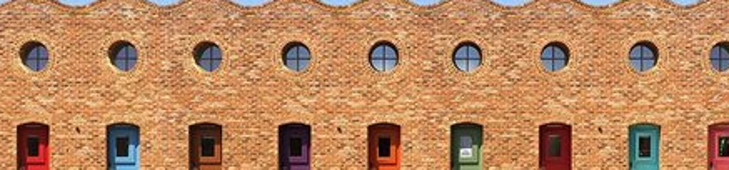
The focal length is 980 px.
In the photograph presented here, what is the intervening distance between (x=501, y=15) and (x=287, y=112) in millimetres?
4362

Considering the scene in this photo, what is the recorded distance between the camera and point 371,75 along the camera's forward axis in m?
18.2

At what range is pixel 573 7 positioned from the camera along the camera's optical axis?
706 inches

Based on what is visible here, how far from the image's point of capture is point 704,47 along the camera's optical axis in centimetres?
1778

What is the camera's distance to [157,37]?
730 inches

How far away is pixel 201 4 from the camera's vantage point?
1847cm

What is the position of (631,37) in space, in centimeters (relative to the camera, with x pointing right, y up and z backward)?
(495, 88, -1785)

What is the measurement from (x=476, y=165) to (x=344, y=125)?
2.60 meters

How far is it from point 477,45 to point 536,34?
3.62 ft

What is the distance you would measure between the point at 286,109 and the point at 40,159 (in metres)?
4.81

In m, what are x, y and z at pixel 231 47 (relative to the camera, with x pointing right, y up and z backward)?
(-2.47, 0.70, -18.41)

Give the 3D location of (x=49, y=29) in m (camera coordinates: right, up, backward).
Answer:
(-5.84, 1.04, -18.64)

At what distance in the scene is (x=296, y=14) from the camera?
60.2 ft

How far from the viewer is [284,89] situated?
60.3 ft

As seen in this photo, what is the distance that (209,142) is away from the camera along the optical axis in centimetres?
1881

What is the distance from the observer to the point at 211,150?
18.8 m

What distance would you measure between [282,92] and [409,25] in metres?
2.67

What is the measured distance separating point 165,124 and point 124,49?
5.45 feet
